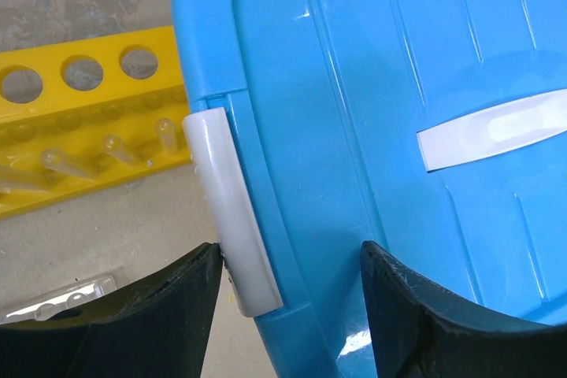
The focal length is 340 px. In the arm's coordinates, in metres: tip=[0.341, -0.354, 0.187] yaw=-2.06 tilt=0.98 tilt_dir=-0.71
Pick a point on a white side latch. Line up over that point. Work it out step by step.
White side latch: at (204, 124)
Going straight down, the gripper lands at: (291, 247)
Gap right in the image ≈ -0.039 m
Gap up in the image ≈ 0.046 m
Image right, in the arm's axes = (cos(yaw), sin(yaw)) = (cos(-2.06), sin(-2.06)) = (-0.470, -0.883)
Image up, in the arm's axes = (-sin(yaw), cos(yaw)) = (0.883, -0.470)
Move = gap right × image right + gap up × image up = -0.039 × (-0.470, -0.883) + 0.046 × (0.883, -0.470) = (0.059, 0.013) m
Target = tip + move = (0.341, -0.354) + (0.059, 0.013) = (0.400, -0.341) m
Length of the move = √(0.059² + 0.013²) = 0.060 m
Lined up to begin with (within 0.02 m)? 0.060 ≥ 0.02, so no
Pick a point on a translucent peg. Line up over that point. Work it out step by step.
Translucent peg: at (56, 159)
Going straight down, the gripper lands at: (291, 247)
Gap right in the image ≈ -0.119 m
Gap up in the image ≈ 0.047 m
Image right, in the arm's axes = (cos(yaw), sin(yaw)) = (cos(-2.06), sin(-2.06)) = (-0.470, -0.883)
Image up, in the arm's axes = (-sin(yaw), cos(yaw)) = (0.883, -0.470)
Move = gap right × image right + gap up × image up = -0.119 × (-0.470, -0.883) + 0.047 × (0.883, -0.470) = (0.097, 0.083) m
Target = tip + move = (0.341, -0.354) + (0.097, 0.083) = (0.438, -0.271) m
Length of the move = √(0.097² + 0.083²) = 0.128 m
Lined up to begin with (within 0.02 m)? 0.128 ≥ 0.02, so no
